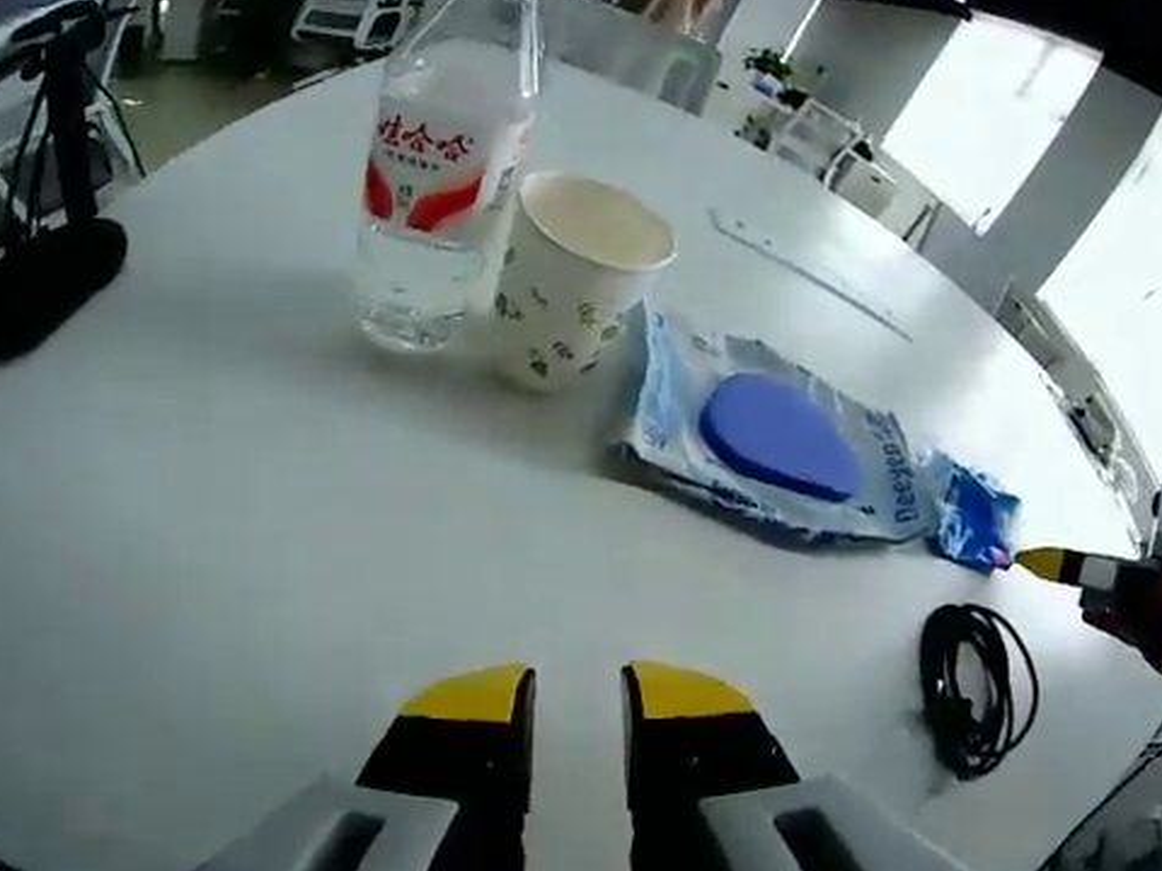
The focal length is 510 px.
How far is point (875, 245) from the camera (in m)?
0.75
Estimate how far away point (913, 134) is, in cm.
295.9
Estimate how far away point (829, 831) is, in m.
0.04
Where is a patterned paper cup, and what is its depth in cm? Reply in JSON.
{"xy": [577, 279], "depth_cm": 17.0}
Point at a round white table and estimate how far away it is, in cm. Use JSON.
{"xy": [226, 545], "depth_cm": 13.6}
